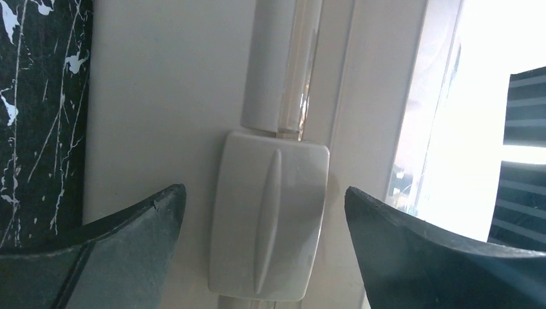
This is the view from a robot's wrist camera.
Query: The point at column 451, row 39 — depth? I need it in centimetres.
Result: 16.2 centimetres
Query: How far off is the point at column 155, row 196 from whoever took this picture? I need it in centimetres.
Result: 12.0 centimetres
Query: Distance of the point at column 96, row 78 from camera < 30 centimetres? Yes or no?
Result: yes
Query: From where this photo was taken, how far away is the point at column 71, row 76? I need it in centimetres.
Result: 14.2 centimetres
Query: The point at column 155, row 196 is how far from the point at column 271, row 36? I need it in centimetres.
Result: 9.3 centimetres
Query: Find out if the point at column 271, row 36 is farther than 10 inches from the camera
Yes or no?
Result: no
